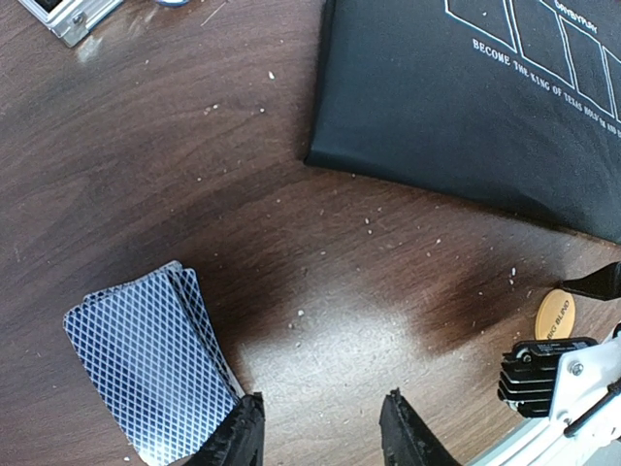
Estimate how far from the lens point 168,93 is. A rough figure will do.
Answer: 147 millimeters
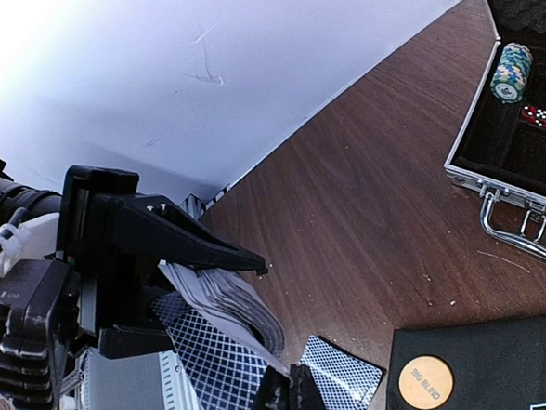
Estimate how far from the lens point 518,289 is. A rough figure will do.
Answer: 208 millimeters
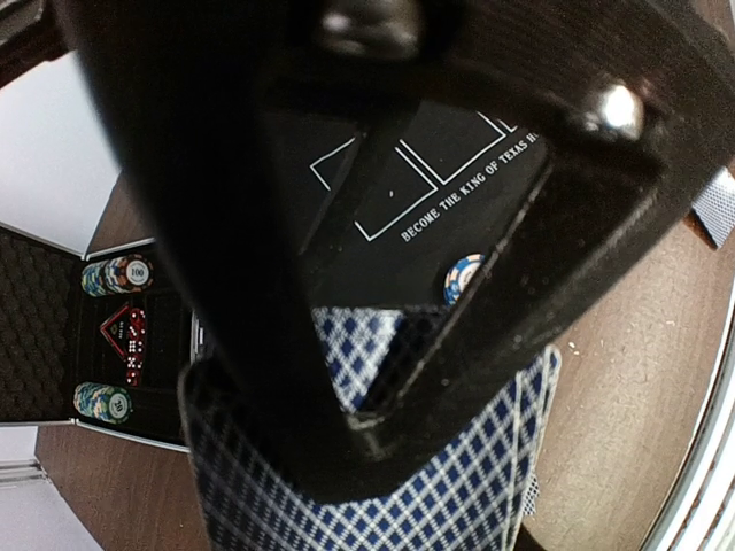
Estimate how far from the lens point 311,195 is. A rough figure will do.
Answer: 330 millimeters
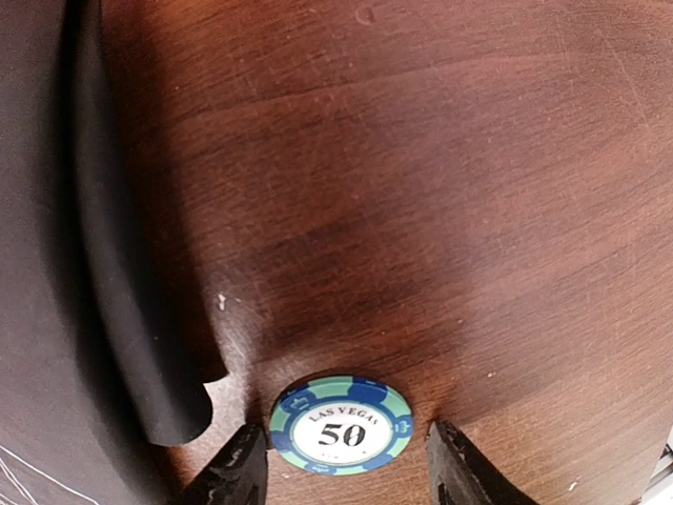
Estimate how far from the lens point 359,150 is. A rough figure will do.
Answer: 67 millimeters
